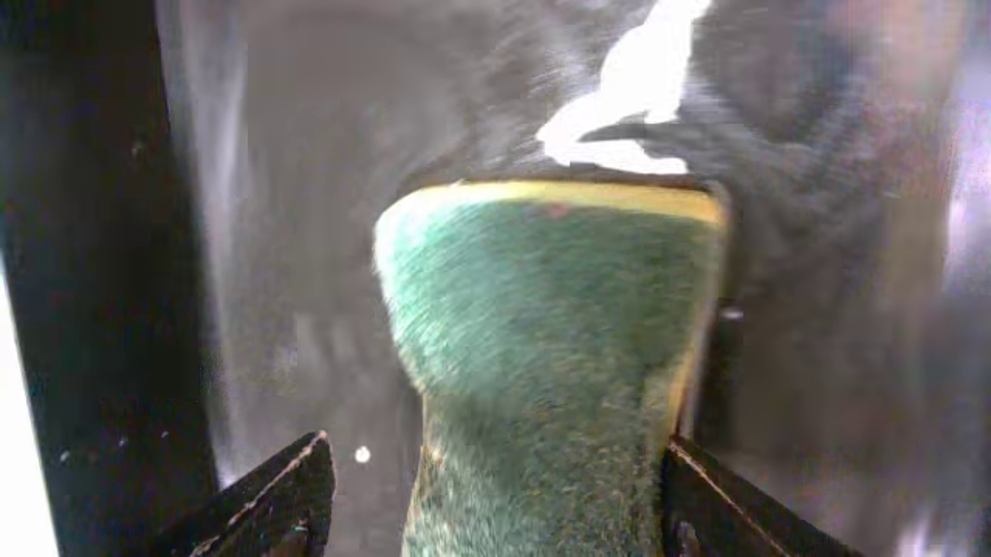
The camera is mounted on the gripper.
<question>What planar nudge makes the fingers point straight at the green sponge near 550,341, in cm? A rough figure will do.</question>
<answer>right: 1 centimetre, then up: 2 centimetres</answer>
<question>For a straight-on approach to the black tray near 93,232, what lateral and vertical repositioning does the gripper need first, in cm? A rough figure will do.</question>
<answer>left: 8 centimetres, then up: 4 centimetres</answer>
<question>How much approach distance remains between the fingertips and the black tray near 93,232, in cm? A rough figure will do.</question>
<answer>3 centimetres</answer>
